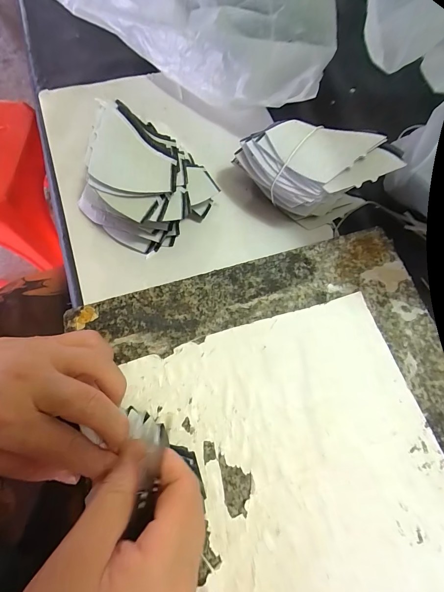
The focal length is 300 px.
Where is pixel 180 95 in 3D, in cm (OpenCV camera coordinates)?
(-5.1, -24.6, 36.9)

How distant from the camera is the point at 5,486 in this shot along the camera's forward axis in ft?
0.89

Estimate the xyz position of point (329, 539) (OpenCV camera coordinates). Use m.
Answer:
(0.073, 0.166, 0.205)

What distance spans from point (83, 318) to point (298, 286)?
186 mm

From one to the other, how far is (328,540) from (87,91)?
51.0 cm

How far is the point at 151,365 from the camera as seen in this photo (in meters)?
0.24

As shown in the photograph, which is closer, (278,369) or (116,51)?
(278,369)

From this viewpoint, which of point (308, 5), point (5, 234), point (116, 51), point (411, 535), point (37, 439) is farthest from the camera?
point (5, 234)

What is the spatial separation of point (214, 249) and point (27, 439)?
22.6 cm

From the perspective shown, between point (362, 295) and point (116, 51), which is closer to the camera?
point (362, 295)

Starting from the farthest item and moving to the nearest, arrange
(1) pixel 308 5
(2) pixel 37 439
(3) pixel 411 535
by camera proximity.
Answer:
(1) pixel 308 5
(3) pixel 411 535
(2) pixel 37 439

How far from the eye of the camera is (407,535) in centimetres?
20.7

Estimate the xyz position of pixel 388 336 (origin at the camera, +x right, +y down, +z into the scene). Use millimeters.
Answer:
(140, 34, 253)

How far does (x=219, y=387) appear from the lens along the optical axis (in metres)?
0.24

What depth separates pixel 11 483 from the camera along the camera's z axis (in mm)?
276

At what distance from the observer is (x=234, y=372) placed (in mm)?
242

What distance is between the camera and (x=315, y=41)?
31.1cm

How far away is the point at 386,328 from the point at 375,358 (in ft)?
0.10

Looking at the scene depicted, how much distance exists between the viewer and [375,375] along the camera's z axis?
0.796 feet

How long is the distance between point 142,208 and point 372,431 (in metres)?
0.26

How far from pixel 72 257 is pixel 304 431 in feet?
0.88

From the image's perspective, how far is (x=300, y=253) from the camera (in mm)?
275

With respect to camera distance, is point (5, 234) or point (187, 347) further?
point (5, 234)
